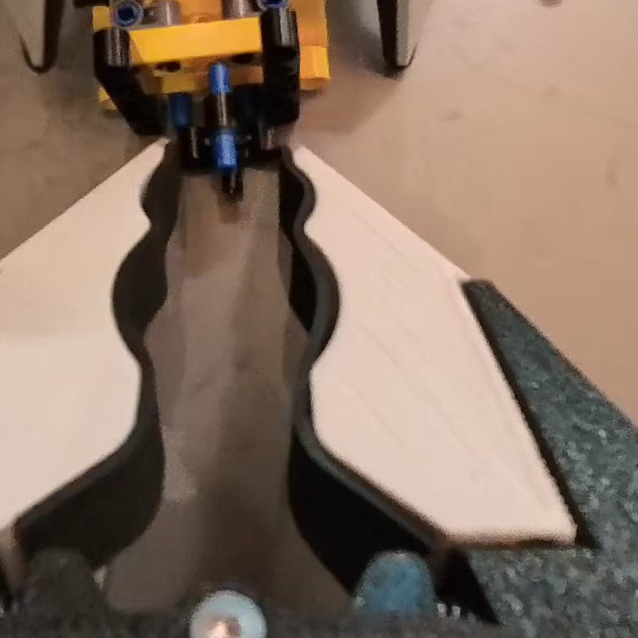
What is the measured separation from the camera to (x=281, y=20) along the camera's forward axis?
124mm

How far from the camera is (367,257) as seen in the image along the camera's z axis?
10.1 centimetres

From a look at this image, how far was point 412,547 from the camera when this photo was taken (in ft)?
0.235

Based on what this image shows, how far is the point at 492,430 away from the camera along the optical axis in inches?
3.09

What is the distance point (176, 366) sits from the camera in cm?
14.9

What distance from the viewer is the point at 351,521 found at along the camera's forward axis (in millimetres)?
78

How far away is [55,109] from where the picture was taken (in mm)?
151
